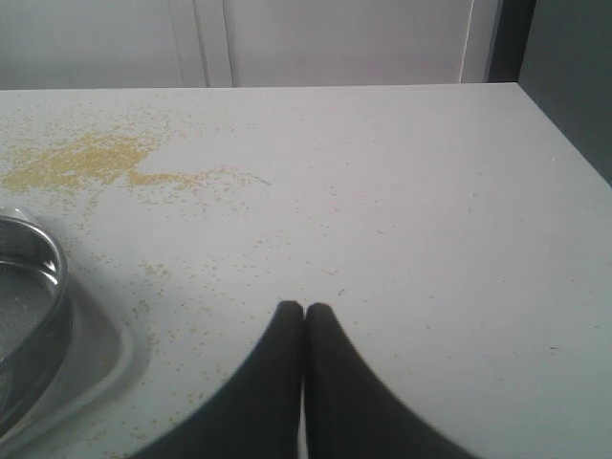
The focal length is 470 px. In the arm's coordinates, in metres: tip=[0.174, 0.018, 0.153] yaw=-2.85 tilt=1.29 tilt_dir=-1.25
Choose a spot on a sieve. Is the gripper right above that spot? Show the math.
Sieve: at (29, 288)
Going straight down, the gripper lands: below the picture
Offset right in the picture ≈ -0.219 m
Offset up in the picture ≈ 0.178 m
Picture right, in the arm's axes = (cos(yaw), sin(yaw)) = (cos(-2.85), sin(-2.85)) = (-0.958, -0.287)
Picture up, in the arm's axes = (-sin(yaw), cos(yaw)) = (0.287, -0.958)
Move = offset right · picture right + offset up · picture up = -0.219 · (-0.958, -0.287) + 0.178 · (0.287, -0.958) = (0.261, -0.108) m
New position = tip + move = (0.174, 0.018) + (0.261, -0.108) = (0.435, -0.090) m
Length of the move = √(0.261² + (-0.108)²) = 0.282 m
Lined up (within 0.02 m)? 0.282 ≥ 0.02, so no
